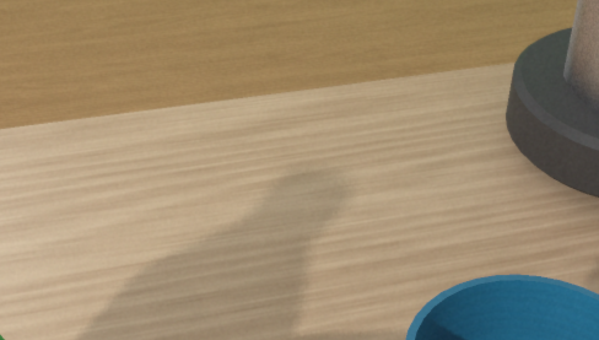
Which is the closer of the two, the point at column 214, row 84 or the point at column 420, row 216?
point at column 420, row 216
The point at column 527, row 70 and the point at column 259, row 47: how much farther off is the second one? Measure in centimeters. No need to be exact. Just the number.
125
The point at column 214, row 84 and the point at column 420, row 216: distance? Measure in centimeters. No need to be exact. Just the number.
124
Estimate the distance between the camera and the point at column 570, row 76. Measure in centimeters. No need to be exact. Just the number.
72
